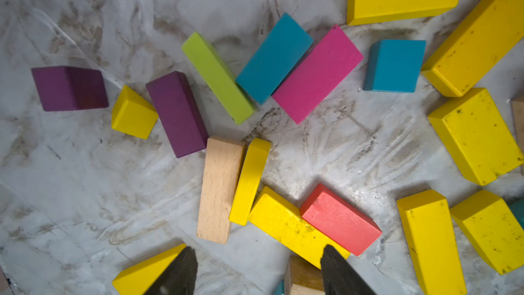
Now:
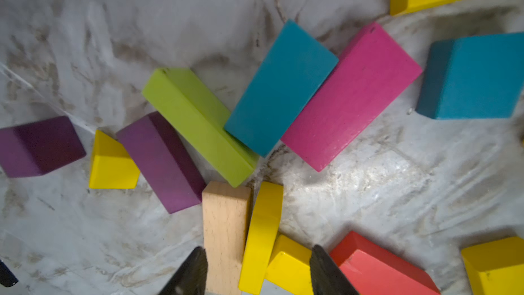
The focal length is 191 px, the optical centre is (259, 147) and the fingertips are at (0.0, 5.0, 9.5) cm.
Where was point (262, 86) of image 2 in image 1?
[265, 53]
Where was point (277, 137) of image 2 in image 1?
[270, 91]
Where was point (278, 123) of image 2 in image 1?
[272, 79]
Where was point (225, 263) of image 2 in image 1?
[217, 206]
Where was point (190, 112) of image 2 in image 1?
[214, 64]
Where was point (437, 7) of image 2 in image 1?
[373, 24]
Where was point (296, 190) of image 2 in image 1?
[280, 146]
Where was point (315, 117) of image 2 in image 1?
[297, 82]
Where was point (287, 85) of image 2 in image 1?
[281, 54]
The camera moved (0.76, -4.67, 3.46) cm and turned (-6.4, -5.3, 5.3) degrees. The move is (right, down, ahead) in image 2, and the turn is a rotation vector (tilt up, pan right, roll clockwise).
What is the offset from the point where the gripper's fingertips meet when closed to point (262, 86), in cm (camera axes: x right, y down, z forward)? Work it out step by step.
Match in image 1: (265, 53)
Lens distortion: small, but non-square pixels can throw off triangulation
Estimated depth ≈ 8.1 cm
Right of the camera ≈ 0.1 cm
Down from the camera ≈ -2.4 cm
From the fingertips = (right, down, depth) - fingertips = (0.1, -2.4, 8.1) - (0.0, 5.0, 9.5) = (0.1, -7.4, -1.4) cm
Between the fingers? no
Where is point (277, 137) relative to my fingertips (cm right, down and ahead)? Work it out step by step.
Match in image 1: (270, 91)
Lens distortion: small
Without the rotation = (270, 91) rotated by (6.4, 5.3, -5.3) degrees = (282, 65)
Parallax in y = 65 - 137 = -72 px
Pixels from centre = 65 - 147 = -82 px
Depth = (focal length * move down - pixels from centre * move ahead) / parallax = (191 * (-4.67) - (-82) * 3.46) / (-72) = (-891.97 - (-283.72)) / (-72) = -608.25 / (-72) = 8.4 cm
Right of the camera = (x - centre x) * depth / focal length = (277 - 259) * 8.4 / 191 = 0.8 cm
Down from the camera = (y - centre y) * depth / focal length = (137 - 147) * 8.4 / 191 = -0.4 cm
From the fingertips = (right, down, depth) - fingertips = (0.8, -0.4, 8.4) - (0.0, 5.0, 9.5) = (0.8, -5.4, -1.1) cm
Between the fingers? no
